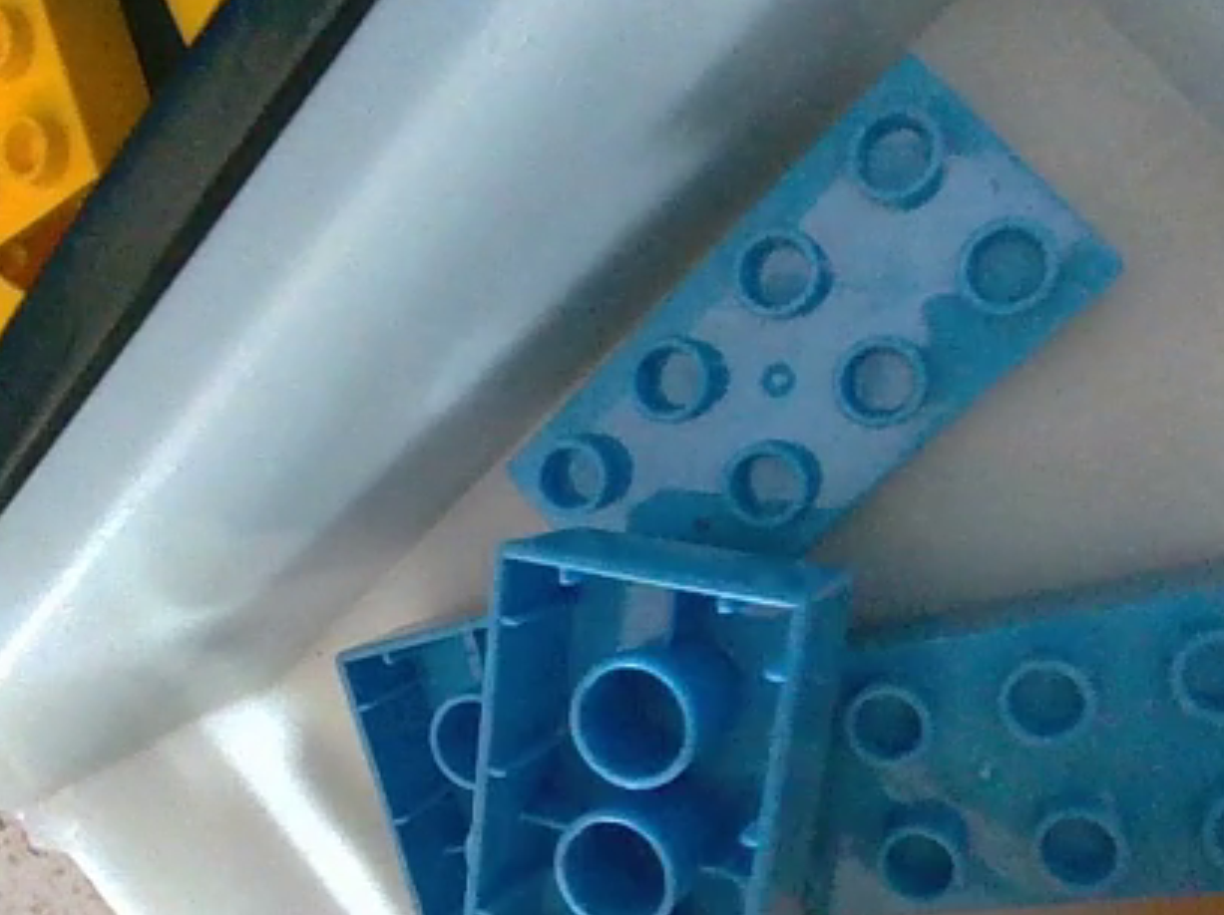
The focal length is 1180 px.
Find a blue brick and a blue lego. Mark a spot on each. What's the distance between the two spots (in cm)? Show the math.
Blue brick: at (1117, 740), depth ≈ 12.2 cm
Blue lego: at (905, 267), depth ≈ 12.2 cm
Offset in the image plane ≈ 5.4 cm
Depth offset = 12.2 − 12.2 = 0.0 cm
Total distance = √(offset in the image plane² + depth offset²) = √(5.4² + 0.0²) = 5.4 cm
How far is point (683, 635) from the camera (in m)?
0.131
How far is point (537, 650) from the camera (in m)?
0.136
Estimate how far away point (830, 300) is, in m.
0.126
